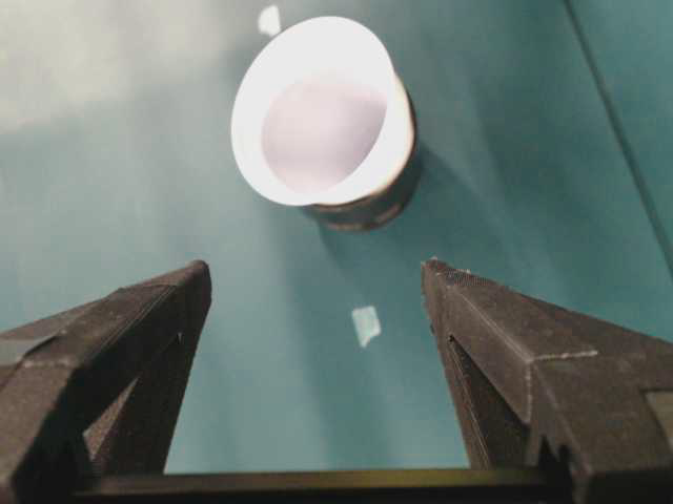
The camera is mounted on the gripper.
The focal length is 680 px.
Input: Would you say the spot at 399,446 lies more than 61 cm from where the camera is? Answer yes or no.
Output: no
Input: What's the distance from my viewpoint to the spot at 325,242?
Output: The estimated depth of the spot at 325,242 from the camera is 37.0 cm.
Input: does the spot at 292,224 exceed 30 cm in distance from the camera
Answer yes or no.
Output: yes
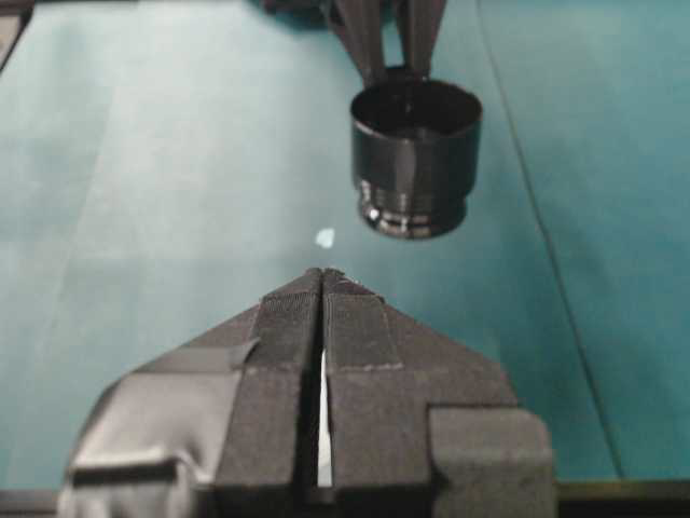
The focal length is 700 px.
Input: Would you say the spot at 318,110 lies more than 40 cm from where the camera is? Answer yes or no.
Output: yes
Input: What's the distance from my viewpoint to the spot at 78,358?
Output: The estimated depth of the spot at 78,358 from the camera is 44.5 cm.
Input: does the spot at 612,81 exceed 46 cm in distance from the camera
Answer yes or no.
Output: yes
